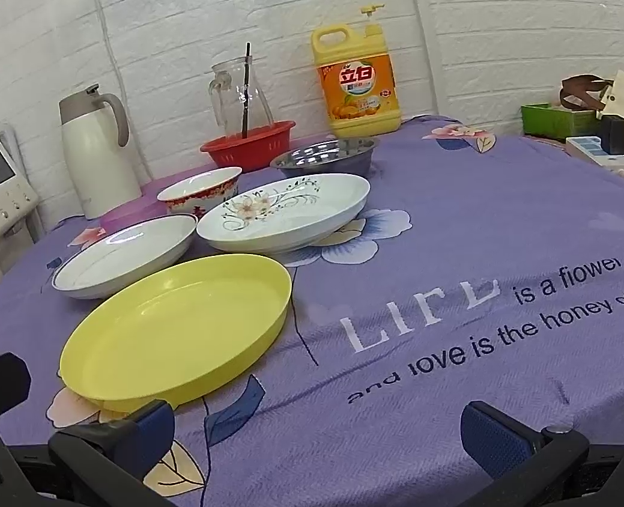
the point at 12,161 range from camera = 86 cm.
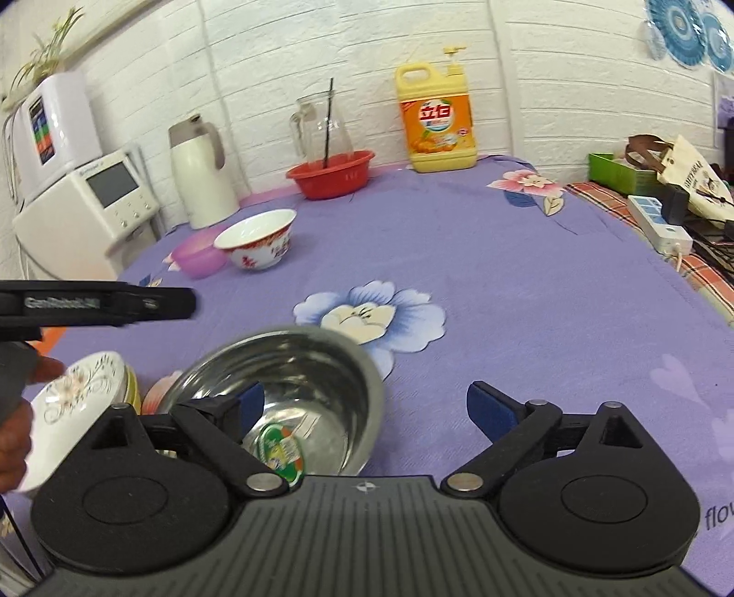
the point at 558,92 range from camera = 63 cm.
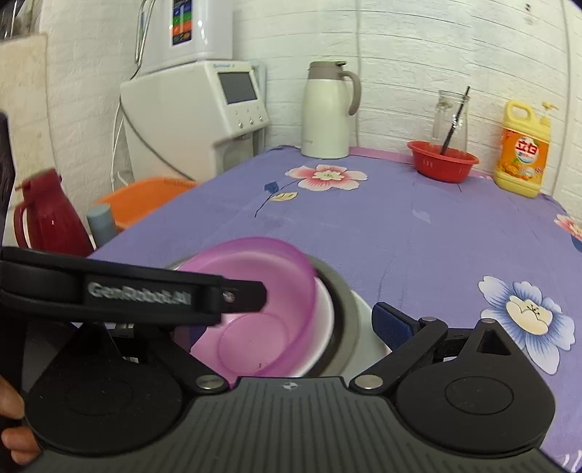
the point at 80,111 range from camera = 63 cm.
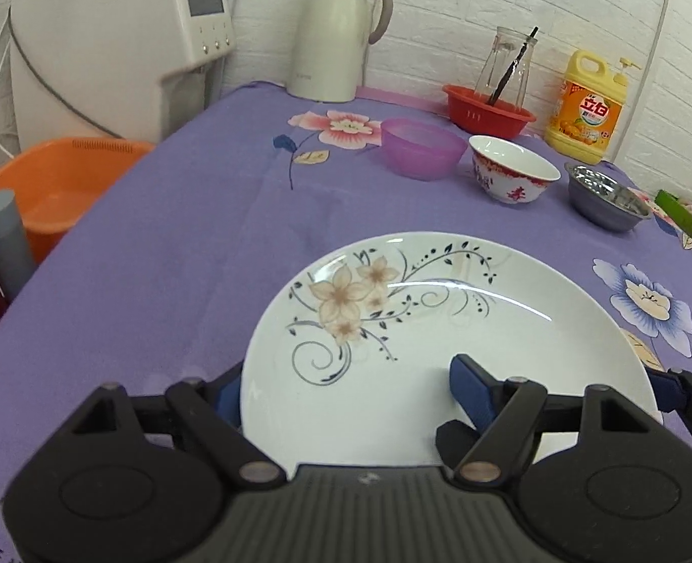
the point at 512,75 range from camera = 55 cm.
